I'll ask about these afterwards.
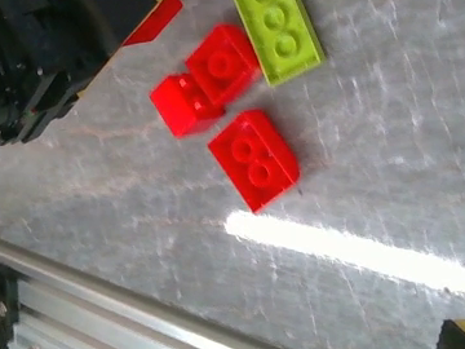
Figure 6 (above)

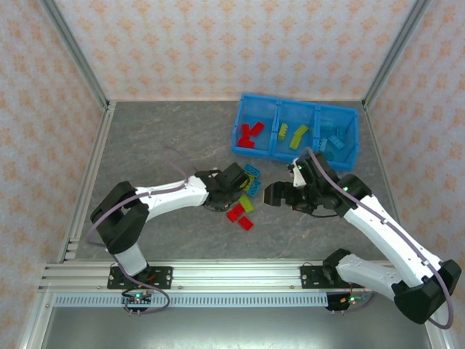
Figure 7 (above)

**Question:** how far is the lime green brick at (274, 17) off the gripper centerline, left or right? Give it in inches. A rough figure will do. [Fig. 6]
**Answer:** right: 1 inch

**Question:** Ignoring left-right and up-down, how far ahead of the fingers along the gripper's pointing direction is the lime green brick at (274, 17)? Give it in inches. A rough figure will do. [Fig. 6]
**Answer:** about 8 inches

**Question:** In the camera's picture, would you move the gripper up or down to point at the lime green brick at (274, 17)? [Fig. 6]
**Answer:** up

